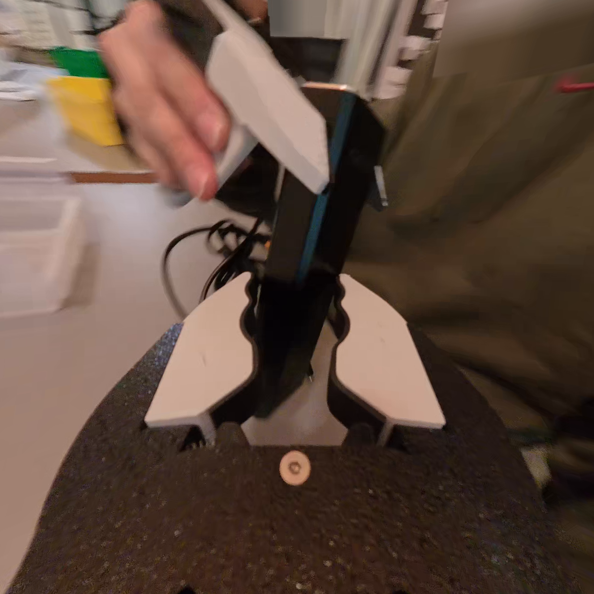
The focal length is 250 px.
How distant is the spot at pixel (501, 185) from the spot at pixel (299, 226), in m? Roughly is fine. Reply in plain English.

Between the spot at pixel (299, 226) and the spot at pixel (501, 185), the distance is 0.28 m.

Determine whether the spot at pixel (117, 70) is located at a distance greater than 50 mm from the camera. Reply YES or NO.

YES

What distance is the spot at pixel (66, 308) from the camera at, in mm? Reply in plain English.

In this image, the depth of the spot at pixel (66, 308) is roughly 305 mm.

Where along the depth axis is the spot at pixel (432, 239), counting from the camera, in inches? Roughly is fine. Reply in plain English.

The spot at pixel (432, 239) appears at a camera distance of 12 in.

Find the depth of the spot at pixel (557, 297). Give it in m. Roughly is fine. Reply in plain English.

Measured from the camera, the spot at pixel (557, 297) is 0.23 m away.

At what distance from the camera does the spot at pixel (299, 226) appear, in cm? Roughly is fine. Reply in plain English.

The spot at pixel (299, 226) lies at roughly 10 cm from the camera.

